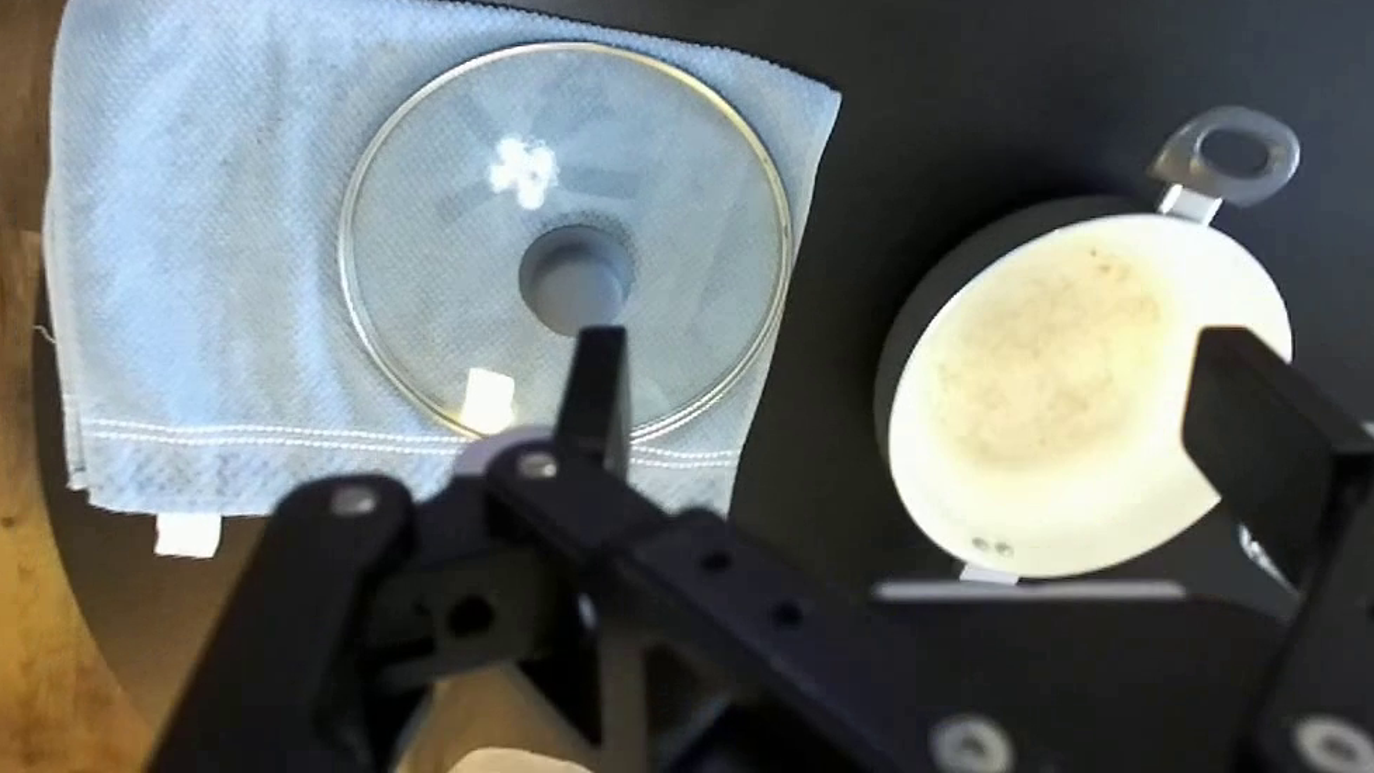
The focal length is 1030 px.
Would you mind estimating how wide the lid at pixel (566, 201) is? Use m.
0.264 m

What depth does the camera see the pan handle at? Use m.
0.595 m

